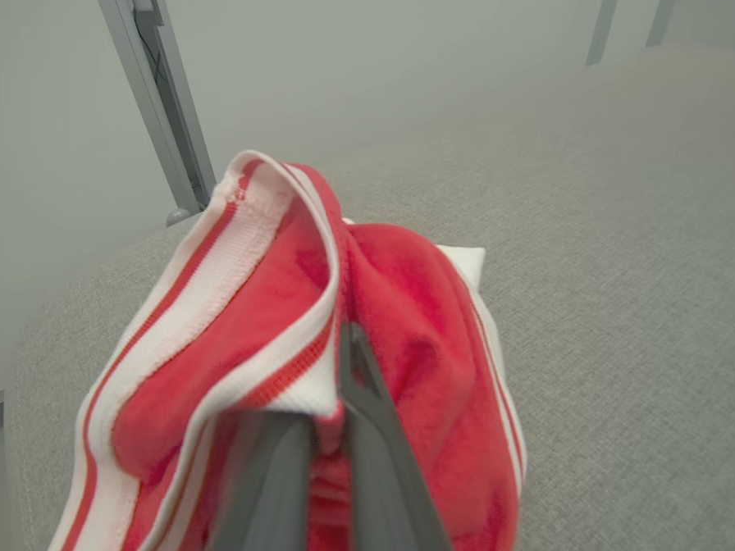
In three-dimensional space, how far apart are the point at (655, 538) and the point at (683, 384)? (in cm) 6.4 centimetres
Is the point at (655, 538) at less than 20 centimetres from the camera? yes
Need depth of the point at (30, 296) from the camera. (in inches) 19.8 inches
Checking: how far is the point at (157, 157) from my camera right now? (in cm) 53.6 centimetres
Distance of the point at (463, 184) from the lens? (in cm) 29.4 centimetres
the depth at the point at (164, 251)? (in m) 0.287 metres
